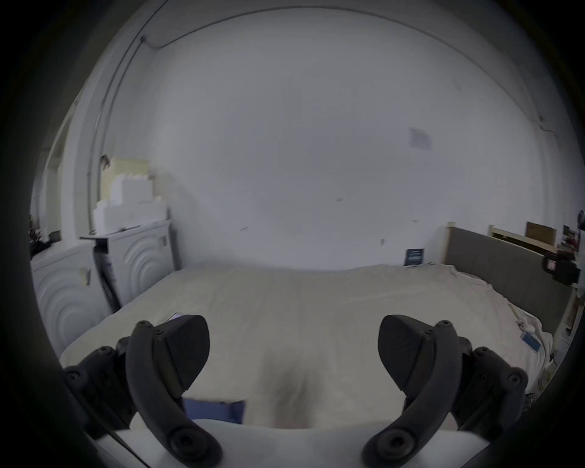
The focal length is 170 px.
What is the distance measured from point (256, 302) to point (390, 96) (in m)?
1.645

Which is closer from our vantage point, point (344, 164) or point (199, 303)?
point (199, 303)

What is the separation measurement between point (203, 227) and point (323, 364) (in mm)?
1195

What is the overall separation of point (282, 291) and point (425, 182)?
127.1 cm

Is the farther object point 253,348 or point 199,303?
point 199,303

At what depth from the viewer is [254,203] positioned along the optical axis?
114.1 cm

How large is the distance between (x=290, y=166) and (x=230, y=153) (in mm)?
439

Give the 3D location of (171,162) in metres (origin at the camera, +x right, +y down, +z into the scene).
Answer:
(-1.008, -0.598, 1.114)

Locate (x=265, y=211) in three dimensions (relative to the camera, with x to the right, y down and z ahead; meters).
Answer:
(-0.184, -0.157, 1.146)

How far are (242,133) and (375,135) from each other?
92.7 cm

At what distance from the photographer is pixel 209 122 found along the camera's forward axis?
1.031 m

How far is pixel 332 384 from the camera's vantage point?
0.333 metres

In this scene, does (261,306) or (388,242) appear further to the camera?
(388,242)

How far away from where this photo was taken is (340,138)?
39.80 inches

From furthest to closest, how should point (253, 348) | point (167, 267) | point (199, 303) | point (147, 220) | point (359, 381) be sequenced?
point (167, 267) → point (147, 220) → point (199, 303) → point (253, 348) → point (359, 381)

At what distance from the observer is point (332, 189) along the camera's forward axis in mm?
1088

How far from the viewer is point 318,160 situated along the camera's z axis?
105.3cm

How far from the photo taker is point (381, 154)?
3.313 feet

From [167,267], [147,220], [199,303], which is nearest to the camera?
[199,303]

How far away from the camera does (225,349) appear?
1.463 feet

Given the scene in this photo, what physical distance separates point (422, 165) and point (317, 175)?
0.830 metres

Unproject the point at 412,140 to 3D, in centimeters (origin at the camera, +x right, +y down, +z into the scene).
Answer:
(89.1, -70.6, 96.0)

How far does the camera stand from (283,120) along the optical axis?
3.305ft
